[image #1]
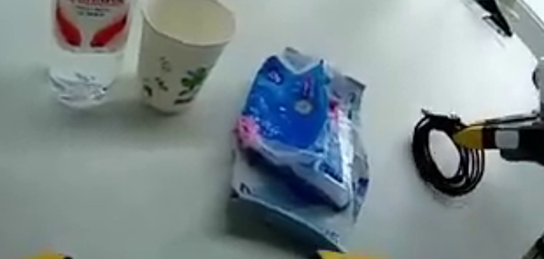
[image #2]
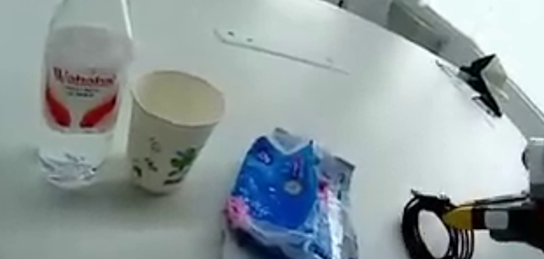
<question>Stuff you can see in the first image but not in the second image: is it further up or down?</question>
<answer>down</answer>
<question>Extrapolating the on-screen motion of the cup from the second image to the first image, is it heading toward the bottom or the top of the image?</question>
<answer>the top</answer>
